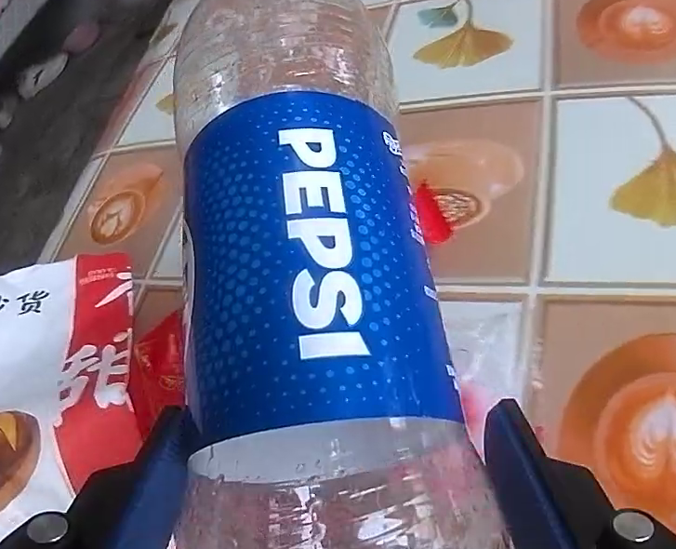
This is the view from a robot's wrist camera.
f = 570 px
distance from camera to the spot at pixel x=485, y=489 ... 10.0 centimetres.
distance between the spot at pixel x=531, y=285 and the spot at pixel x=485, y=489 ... 10.8 centimetres.
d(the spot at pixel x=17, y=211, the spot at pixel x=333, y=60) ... 179.7 centimetres.
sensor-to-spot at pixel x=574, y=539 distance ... 7.2 centimetres.
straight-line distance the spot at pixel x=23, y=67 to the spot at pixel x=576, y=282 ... 251.0 centimetres.
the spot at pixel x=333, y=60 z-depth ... 13.5 centimetres.
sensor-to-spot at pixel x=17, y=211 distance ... 160.9 centimetres.
